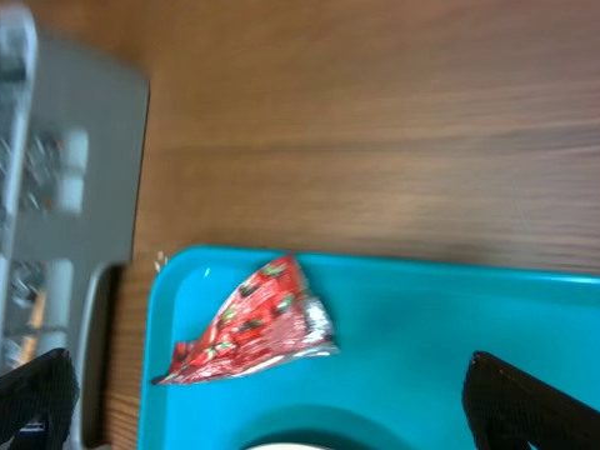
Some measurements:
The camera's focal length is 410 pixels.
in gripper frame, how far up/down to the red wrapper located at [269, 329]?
10 centimetres down
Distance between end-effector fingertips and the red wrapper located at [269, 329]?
about 17 centimetres
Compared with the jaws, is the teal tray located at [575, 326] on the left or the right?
right
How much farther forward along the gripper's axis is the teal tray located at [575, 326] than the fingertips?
about 10 centimetres
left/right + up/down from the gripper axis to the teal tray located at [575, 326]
16 centimetres right / 7 centimetres down
